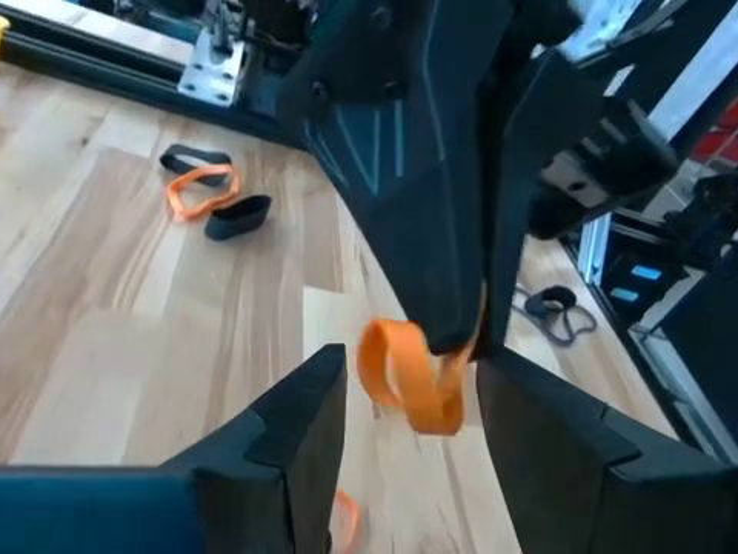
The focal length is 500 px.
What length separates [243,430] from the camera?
6.6 cm

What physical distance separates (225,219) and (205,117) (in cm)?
17.1

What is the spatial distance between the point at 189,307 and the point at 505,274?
0.252 m

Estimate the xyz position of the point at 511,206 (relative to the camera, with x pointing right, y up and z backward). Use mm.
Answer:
(32, 16, -110)

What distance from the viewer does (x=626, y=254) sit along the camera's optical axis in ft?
2.139

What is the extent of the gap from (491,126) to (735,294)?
7.382 feet

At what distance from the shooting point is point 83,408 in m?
0.242

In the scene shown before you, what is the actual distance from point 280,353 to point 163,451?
0.301ft

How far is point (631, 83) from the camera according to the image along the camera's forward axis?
1.665ft

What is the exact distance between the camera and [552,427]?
0.071m

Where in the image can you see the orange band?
[412,374]

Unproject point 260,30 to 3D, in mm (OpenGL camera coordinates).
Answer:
(-98, 222, -449)

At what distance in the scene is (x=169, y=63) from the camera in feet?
1.646

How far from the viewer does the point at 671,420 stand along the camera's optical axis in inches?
16.24

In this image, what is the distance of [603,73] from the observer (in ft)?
1.612

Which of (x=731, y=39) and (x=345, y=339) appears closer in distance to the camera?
(x=345, y=339)

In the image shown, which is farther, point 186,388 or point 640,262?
point 640,262

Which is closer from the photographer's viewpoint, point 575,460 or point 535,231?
point 575,460
